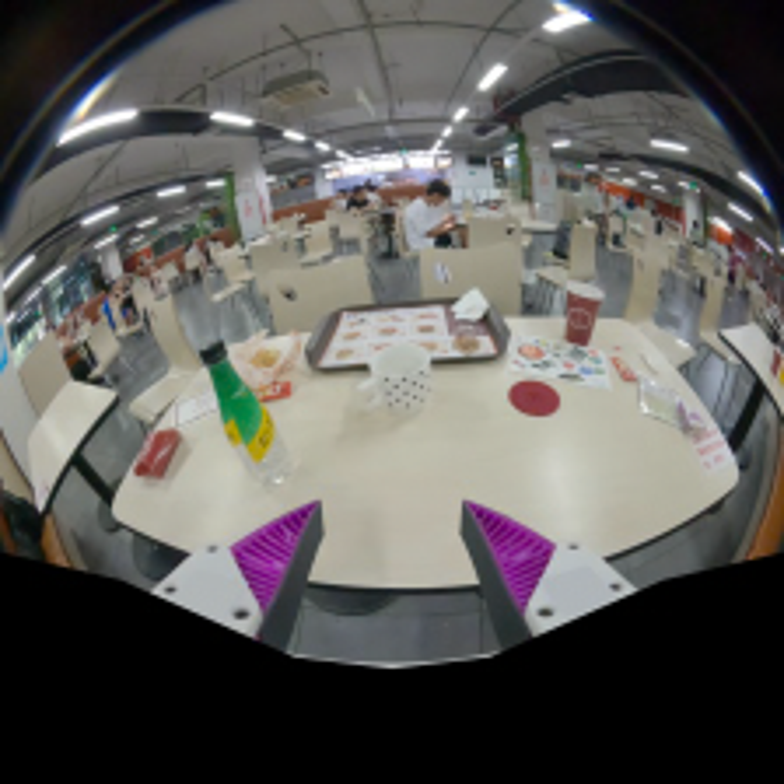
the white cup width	3.3 inches.
